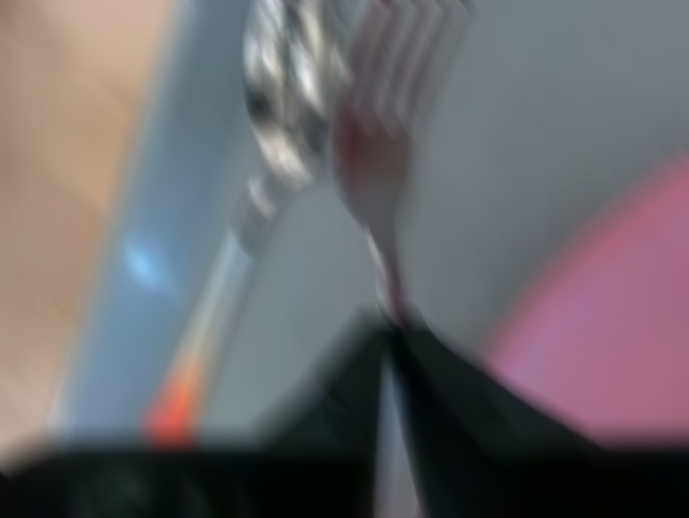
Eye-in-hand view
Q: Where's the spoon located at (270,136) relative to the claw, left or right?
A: Left
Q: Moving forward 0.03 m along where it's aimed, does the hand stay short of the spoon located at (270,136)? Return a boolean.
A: True
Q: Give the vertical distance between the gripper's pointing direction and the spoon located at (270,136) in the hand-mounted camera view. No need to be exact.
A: Up by 0.04 m
